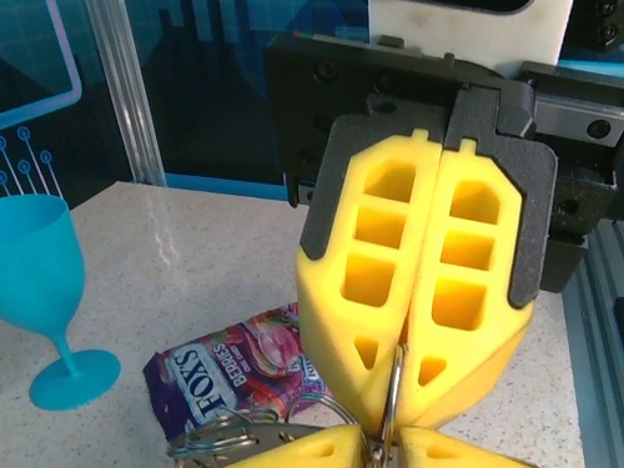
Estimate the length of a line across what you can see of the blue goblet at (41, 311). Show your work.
Physical size ~ 18.3 cm
Opposite edges: (3, 198), (73, 407)
Apparent size = sqrt((73 - 3)**2 + (407 - 198)**2) = 220 px
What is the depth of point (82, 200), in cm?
74.3
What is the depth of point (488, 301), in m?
0.097
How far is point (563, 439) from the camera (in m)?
0.396
